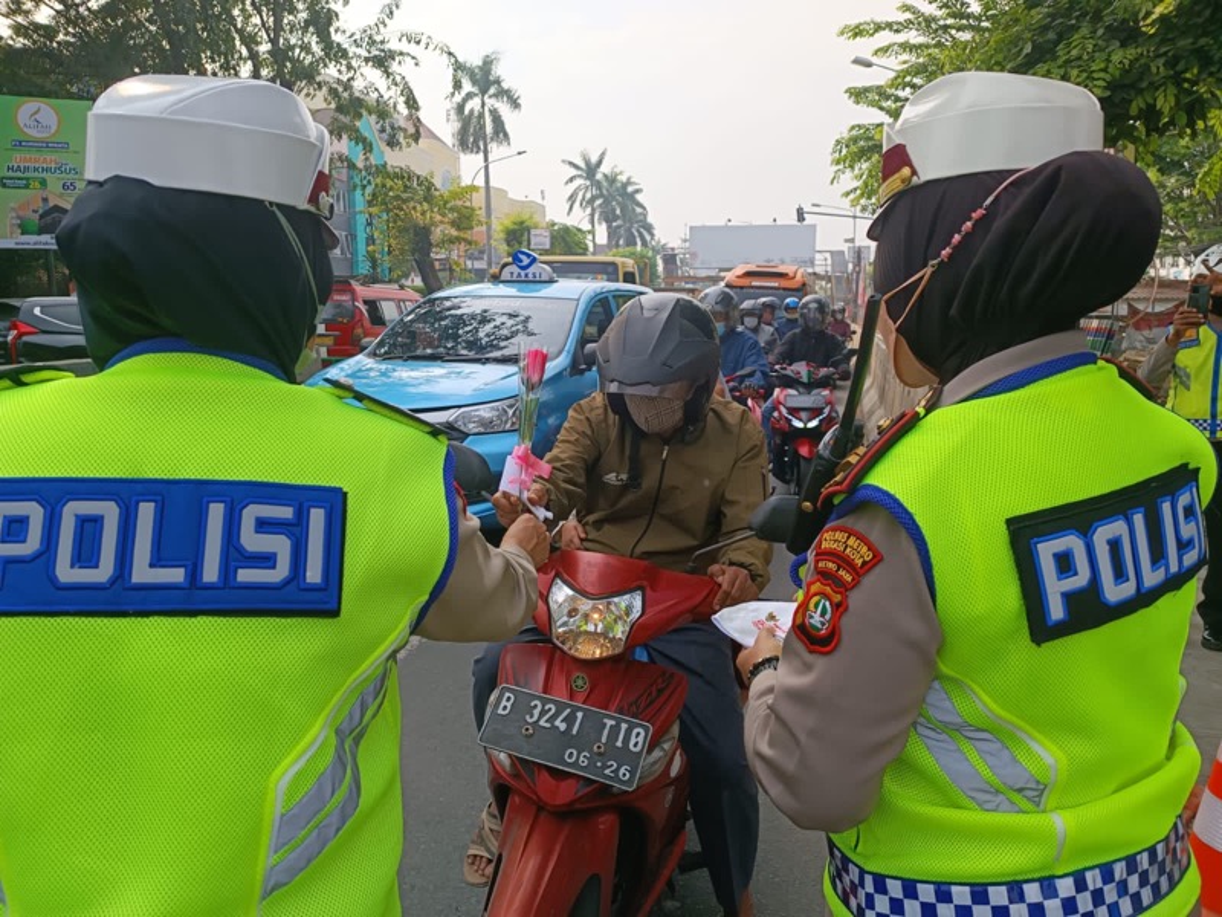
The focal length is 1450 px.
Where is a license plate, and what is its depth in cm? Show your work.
Pixel: (567, 735)
Edges: (488, 714), (643, 757)
Size in pixels = sqrt((643 - 488)**2 + (757 - 714)**2) = 161 px
True size ~ 26.9 cm
Distance = focal length * true size / size in pixels = 1450 * 26.9 / 161 = 242.3 cm
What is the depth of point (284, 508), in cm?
165.6
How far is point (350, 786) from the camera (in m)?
1.73
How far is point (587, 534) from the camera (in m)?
3.11
